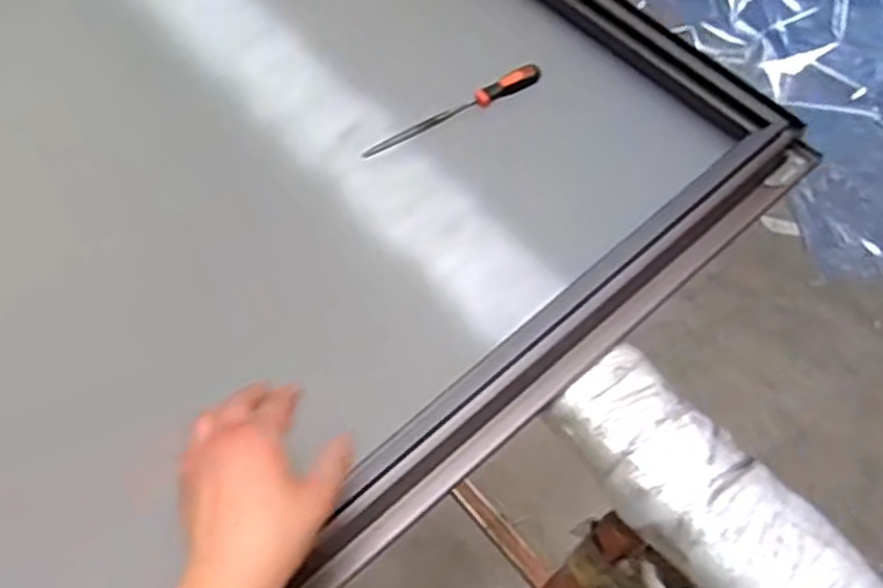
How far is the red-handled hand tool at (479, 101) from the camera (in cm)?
70.1
